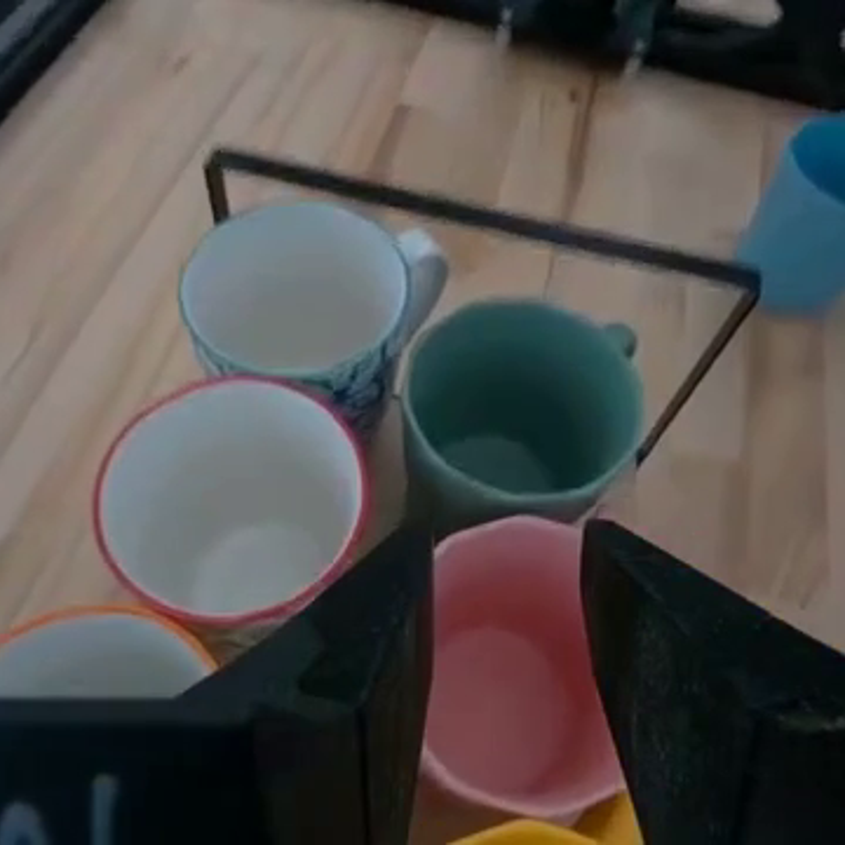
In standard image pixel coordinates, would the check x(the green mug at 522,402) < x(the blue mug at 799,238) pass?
yes
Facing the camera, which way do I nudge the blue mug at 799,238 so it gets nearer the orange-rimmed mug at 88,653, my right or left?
right
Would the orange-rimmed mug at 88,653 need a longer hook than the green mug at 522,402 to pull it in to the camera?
no
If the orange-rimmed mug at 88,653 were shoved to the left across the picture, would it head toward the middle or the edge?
the edge
